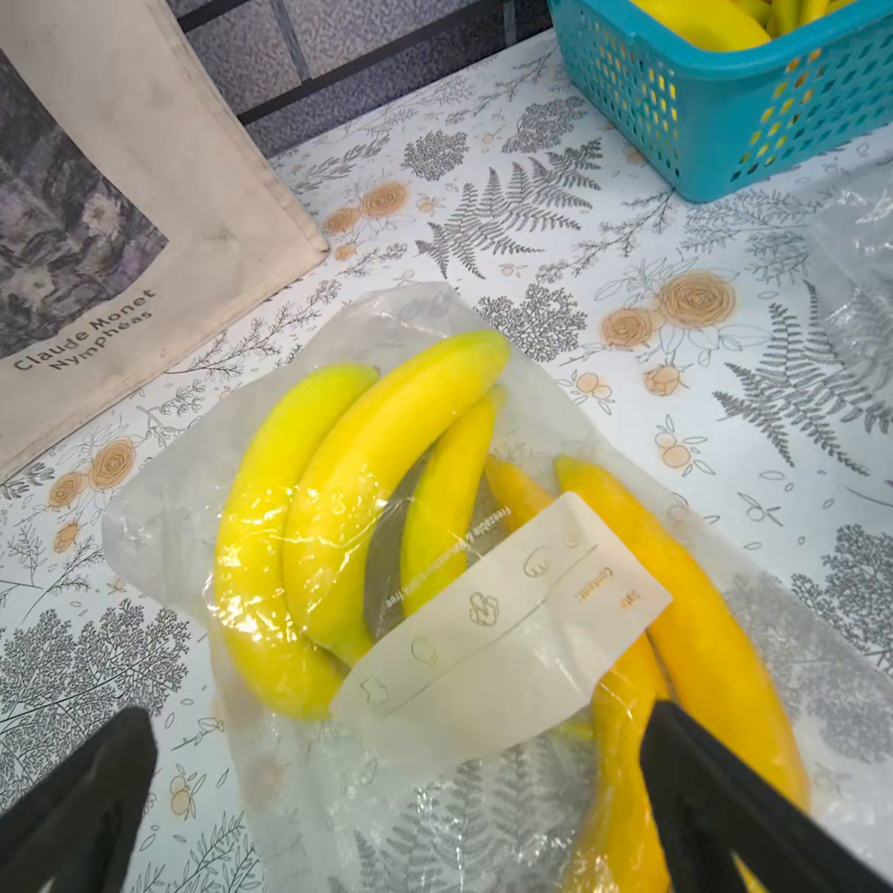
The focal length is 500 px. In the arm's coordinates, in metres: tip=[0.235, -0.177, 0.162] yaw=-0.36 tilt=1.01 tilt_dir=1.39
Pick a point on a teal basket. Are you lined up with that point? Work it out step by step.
Teal basket: pixel (727, 119)
Spot straight below the gripper: (483, 740)
Offset right in the picture ≈ 0.159 m
Offset up in the picture ≈ 0.267 m
Picture right, in the arm's axes = (cos(yaw), sin(yaw)) = (cos(-0.36), sin(-0.36)) = (0.936, -0.352)
Picture up, in the arm's axes = (-sin(yaw), cos(yaw)) = (0.352, 0.936)
Move = offset right × picture right + offset up × picture up = 0.159 × (0.936, -0.352) + 0.267 × (0.352, 0.936) = (0.243, 0.194) m
Target = tip + move = (0.235, -0.177) + (0.243, 0.194) = (0.478, 0.017) m
Length of the move = √(0.243² + 0.194²) = 0.311 m
Lined up (within 0.02 m)? 0.311 ≥ 0.02, so no
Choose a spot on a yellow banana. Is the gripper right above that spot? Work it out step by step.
Yellow banana: pixel (444, 500)
Spot straight below the gripper: (483, 740)
Offset right in the picture ≈ -0.002 m
Offset up in the picture ≈ 0.081 m
Picture right, in the arm's axes = (cos(yaw), sin(yaw)) = (cos(-0.36), sin(-0.36)) = (0.936, -0.352)
Picture up, in the arm's axes = (-sin(yaw), cos(yaw)) = (0.352, 0.936)
Move = offset right × picture right + offset up × picture up = -0.002 × (0.936, -0.352) + 0.081 × (0.352, 0.936) = (0.027, 0.077) m
Target = tip + move = (0.235, -0.177) + (0.027, 0.077) = (0.262, -0.100) m
Length of the move = √(0.027² + 0.077²) = 0.082 m
Lined up (within 0.02 m)? 0.082 ≥ 0.02, so no
